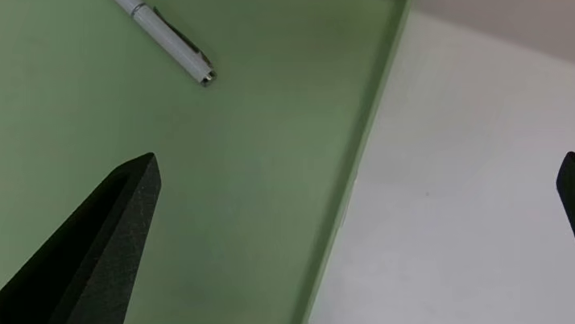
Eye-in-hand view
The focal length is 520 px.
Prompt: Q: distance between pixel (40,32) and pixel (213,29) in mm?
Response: 84 mm.

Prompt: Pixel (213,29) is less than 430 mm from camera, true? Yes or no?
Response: Yes.

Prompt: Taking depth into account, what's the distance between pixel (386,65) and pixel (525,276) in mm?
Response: 136 mm.

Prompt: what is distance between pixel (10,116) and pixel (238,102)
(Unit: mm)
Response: 114 mm.

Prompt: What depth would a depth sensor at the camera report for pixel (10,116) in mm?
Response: 268 mm.

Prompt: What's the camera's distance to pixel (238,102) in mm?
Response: 267 mm.

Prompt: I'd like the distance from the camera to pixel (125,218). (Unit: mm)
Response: 99 mm.

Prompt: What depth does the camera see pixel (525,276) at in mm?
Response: 274 mm.

